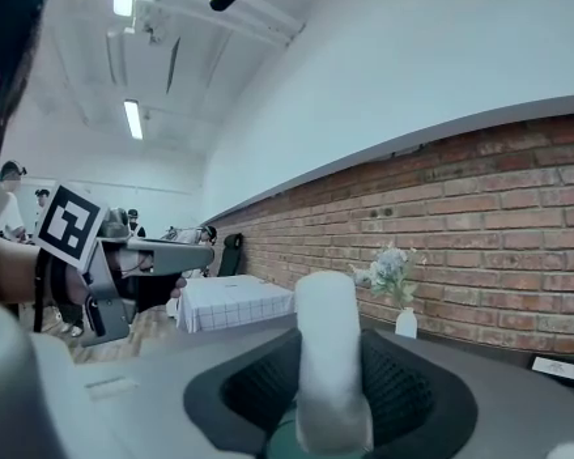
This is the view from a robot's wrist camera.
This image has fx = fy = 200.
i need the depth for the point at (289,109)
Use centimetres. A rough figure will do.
roughly 116 centimetres
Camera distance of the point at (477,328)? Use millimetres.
roughly 367 millimetres
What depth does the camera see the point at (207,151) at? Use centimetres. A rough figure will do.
roughly 424 centimetres
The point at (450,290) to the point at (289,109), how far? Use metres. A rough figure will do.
roughly 1.30 metres
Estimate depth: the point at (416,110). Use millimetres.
roughly 463 millimetres
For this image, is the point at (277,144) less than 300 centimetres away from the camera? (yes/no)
yes
